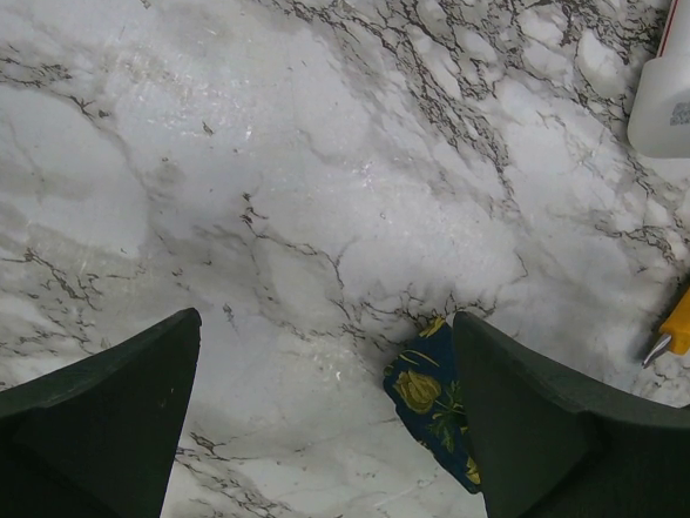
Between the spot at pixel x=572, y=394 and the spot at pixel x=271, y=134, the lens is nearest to the spot at pixel x=572, y=394.
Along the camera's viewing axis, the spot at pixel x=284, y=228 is 8.5in out.
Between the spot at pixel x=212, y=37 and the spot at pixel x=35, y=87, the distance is 2.8in.
